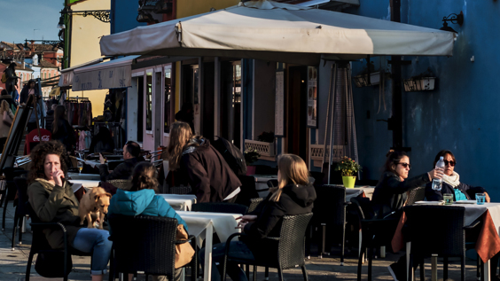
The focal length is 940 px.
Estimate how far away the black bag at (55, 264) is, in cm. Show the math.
Endpoints: (34, 264), (72, 264)
Physical size ≈ 31.0 cm
Size in the image = 72 - 34 = 38 px
Distance from the camera = focal length × physical size / size in the image = 940 × 31.0 / 38 = 766.8 cm
